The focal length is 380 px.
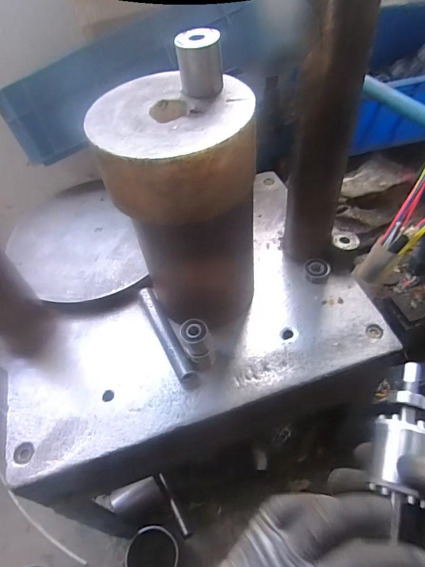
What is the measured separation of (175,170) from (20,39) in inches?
25.73

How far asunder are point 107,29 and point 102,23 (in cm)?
1.2

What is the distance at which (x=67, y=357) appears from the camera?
0.47 m

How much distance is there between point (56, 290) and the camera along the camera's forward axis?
1.661 ft

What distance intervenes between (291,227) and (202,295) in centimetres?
16.8

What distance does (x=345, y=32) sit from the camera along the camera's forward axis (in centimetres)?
31.7

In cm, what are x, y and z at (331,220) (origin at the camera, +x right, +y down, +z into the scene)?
(15.5, -8.1, 49.5)

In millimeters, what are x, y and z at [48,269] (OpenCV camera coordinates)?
(-231, -20, 535)

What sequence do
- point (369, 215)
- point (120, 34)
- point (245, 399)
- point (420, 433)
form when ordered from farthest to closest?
point (369, 215) → point (120, 34) → point (245, 399) → point (420, 433)

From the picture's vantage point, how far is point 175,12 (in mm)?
546

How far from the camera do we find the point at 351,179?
2.202ft

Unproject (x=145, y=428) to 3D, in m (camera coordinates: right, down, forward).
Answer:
(-0.071, 0.155, 0.406)

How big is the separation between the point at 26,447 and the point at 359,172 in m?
0.67

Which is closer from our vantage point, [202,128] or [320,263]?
[202,128]

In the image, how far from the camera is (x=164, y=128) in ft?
1.02

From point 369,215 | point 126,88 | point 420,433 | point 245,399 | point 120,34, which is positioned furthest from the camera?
point 369,215

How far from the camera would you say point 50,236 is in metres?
0.58

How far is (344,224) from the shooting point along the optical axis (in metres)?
0.66

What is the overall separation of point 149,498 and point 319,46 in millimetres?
725

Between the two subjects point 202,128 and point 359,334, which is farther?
point 359,334

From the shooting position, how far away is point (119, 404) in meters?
0.43

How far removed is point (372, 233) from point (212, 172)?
0.45 metres

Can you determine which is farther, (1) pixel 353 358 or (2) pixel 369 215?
(2) pixel 369 215
